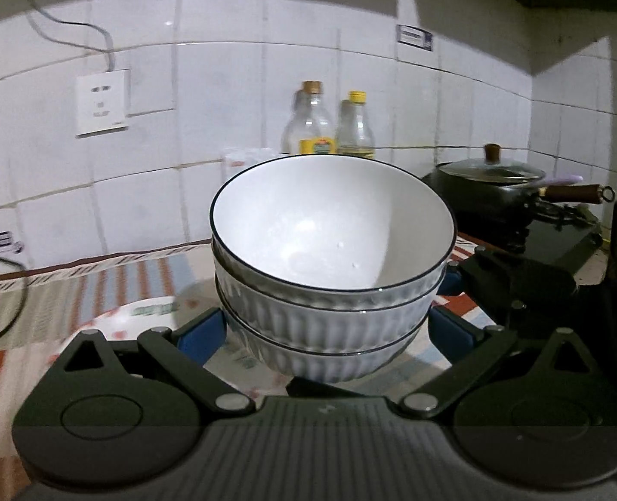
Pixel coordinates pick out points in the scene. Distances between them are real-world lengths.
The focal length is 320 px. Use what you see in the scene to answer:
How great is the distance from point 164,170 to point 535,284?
51.0 centimetres

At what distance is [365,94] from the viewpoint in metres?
0.54

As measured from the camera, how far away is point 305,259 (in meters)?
0.20

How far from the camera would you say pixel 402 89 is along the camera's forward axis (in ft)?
2.07

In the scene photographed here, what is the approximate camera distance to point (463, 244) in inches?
20.24

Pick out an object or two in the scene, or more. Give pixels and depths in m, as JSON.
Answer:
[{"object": "white plate", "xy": [136, 317], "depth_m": 0.268}, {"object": "table", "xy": [106, 283], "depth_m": 0.394}, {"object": "lidded pan", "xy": [489, 179], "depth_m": 0.535}]

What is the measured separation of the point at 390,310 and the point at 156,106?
18.91 inches

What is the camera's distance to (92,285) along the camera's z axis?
0.38 metres

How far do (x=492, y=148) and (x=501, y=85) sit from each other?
17.50 inches

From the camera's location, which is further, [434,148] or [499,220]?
[434,148]

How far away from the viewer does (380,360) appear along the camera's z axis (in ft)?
0.43

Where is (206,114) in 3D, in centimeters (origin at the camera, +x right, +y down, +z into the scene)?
(-16.8, -22.0, 47.2)

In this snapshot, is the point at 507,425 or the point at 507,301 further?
the point at 507,301

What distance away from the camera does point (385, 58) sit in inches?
22.89

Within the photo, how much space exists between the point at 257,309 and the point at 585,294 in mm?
170

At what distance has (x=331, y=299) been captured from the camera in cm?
10.9

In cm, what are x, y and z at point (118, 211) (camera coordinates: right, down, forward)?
(-31.3, -5.9, 45.8)

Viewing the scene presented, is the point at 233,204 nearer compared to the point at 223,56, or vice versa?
the point at 233,204
